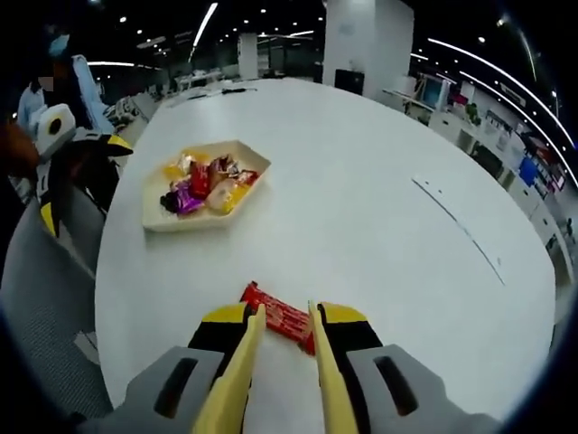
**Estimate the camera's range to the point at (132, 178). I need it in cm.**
About 32.4 cm.

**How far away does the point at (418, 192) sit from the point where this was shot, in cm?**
About 29.5 cm.

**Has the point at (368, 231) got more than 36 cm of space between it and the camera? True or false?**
False.

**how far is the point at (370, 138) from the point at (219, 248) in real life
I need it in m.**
About 0.455 m.

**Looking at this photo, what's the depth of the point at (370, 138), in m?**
About 0.441 m.

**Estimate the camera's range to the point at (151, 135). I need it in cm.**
About 50.4 cm.

